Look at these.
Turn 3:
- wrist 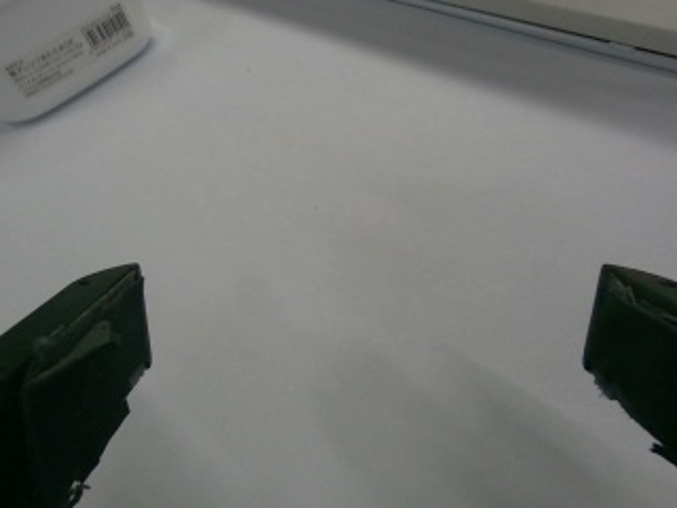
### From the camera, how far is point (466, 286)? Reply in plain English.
The image puts point (466, 286) at a depth of 15.0 cm.

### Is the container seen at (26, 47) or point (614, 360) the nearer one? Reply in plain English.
Between the container seen at (26, 47) and point (614, 360), the one more in the foreground is point (614, 360).

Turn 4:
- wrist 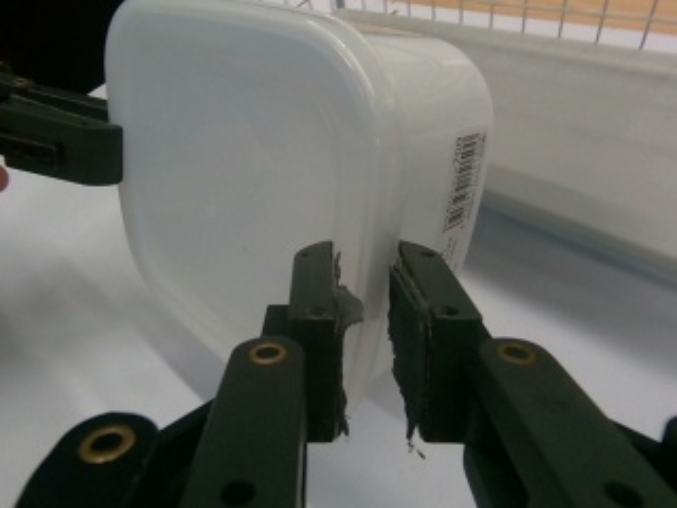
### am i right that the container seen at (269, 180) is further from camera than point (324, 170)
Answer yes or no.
Yes

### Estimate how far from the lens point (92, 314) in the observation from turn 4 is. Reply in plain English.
From the lens, point (92, 314) in the observation from turn 4 is about 26.6 cm away.

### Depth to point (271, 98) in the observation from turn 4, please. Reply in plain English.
The z-distance from the camera to point (271, 98) in the observation from turn 4 is 11.3 cm.

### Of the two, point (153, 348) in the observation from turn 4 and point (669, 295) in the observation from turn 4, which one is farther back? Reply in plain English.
Measured from the camera, the farther of point (153, 348) in the observation from turn 4 and point (669, 295) in the observation from turn 4 is point (153, 348) in the observation from turn 4.

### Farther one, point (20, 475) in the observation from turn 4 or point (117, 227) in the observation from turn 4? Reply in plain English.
Out of point (20, 475) in the observation from turn 4 and point (117, 227) in the observation from turn 4, the one further from the camera is point (117, 227) in the observation from turn 4.

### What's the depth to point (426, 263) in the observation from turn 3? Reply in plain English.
The camera sees point (426, 263) in the observation from turn 3 at a depth of 15.7 cm.

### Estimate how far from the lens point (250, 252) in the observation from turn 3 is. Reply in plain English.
From where the picture was taken, point (250, 252) in the observation from turn 3 is about 17.0 cm away.

